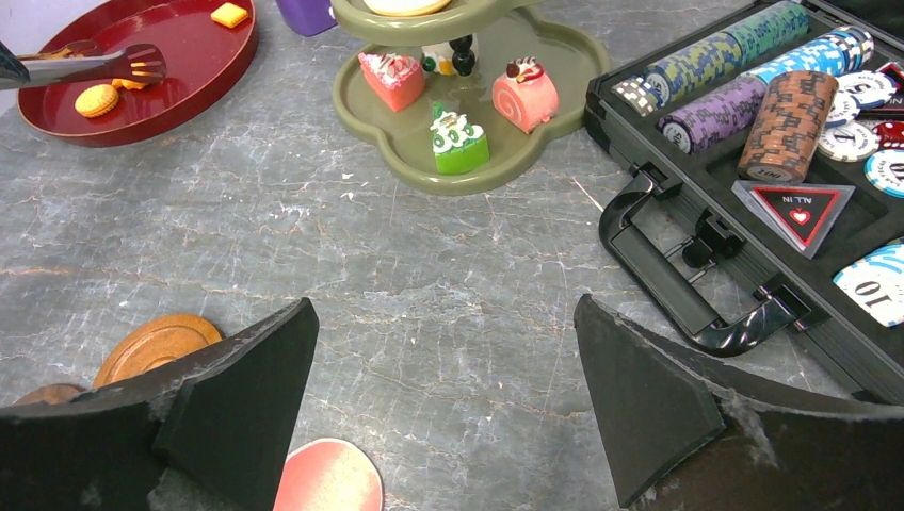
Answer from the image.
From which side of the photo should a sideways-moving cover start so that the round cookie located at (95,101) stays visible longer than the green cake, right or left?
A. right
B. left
A
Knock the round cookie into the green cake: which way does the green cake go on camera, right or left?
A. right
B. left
A
